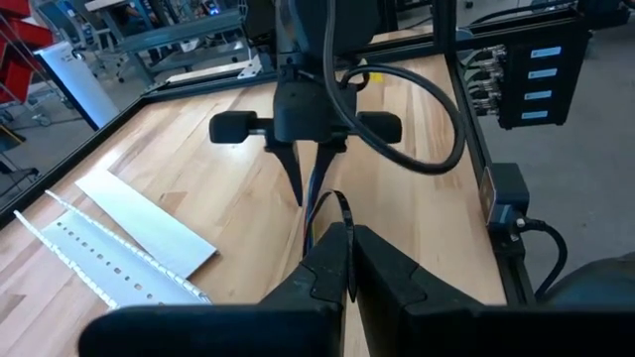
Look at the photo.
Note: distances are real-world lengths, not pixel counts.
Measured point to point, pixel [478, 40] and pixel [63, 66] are 1.86 metres apart.
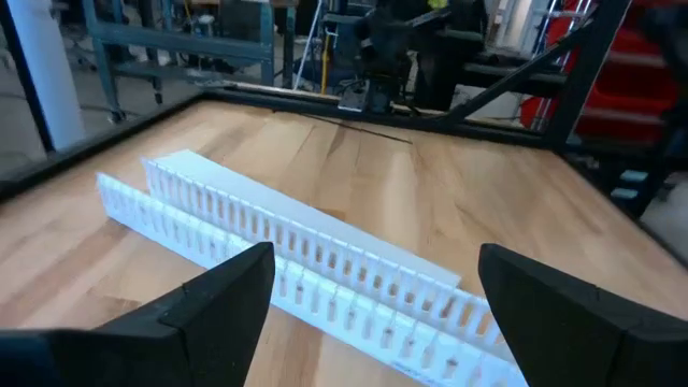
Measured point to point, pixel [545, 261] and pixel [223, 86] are 0.59 metres apart.
